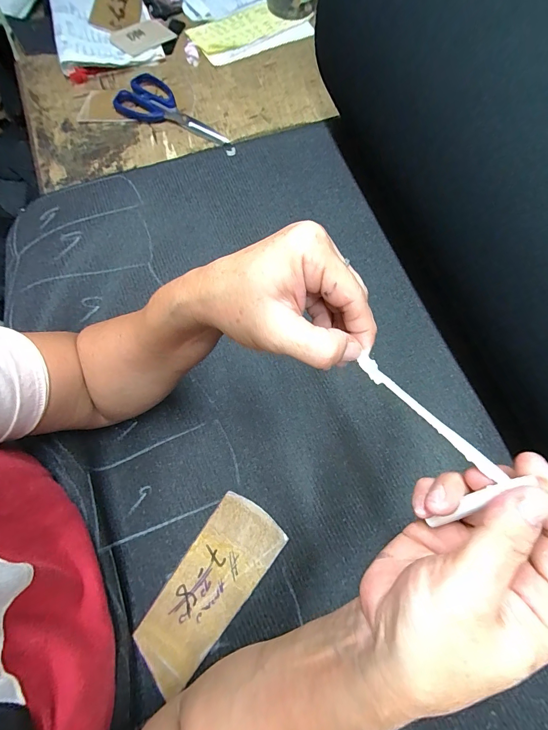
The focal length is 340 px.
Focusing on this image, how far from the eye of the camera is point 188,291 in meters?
0.196

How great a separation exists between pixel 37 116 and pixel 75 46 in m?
0.140

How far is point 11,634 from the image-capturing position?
202mm

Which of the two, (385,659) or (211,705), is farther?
(211,705)

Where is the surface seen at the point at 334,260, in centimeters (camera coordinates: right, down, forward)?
(3.0, -5.1, 16.8)

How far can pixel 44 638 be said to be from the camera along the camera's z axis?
21.6 cm

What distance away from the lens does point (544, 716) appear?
0.934 ft

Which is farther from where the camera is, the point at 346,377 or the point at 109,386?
the point at 346,377

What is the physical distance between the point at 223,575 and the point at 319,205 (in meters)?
0.456

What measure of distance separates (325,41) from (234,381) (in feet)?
1.420

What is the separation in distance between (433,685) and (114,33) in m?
0.850

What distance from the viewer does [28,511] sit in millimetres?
239

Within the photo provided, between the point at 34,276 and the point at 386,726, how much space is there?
497 millimetres

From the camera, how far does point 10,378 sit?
9.26 inches

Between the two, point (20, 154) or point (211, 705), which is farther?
point (20, 154)

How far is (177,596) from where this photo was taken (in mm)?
319

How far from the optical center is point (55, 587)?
0.238 metres

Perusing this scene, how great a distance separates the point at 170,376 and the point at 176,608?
0.218 metres

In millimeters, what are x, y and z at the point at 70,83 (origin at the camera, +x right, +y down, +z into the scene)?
(-320, -444, 545)

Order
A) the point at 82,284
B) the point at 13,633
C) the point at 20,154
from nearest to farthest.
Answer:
the point at 13,633 → the point at 82,284 → the point at 20,154

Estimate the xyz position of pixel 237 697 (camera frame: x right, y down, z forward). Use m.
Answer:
(-0.023, 0.209, 0.214)

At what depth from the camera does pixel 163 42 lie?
561 millimetres

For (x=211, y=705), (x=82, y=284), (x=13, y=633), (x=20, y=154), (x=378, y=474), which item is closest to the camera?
(x=13, y=633)
